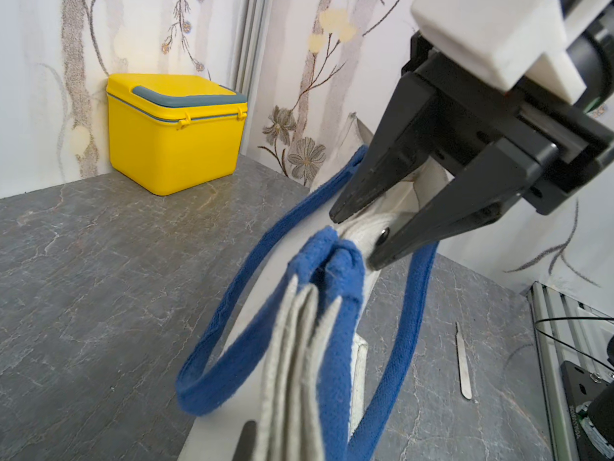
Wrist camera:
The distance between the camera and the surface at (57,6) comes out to 37.2 cm.
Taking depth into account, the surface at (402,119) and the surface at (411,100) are 0.9 cm apart.
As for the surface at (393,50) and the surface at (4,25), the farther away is the surface at (393,50).
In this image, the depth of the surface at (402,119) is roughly 15.1 cm.
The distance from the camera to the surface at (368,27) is 58.2 cm.
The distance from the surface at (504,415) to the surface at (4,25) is 67.4 cm.
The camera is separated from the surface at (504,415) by 37.2 cm.
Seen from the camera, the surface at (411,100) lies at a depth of 15.0 cm.
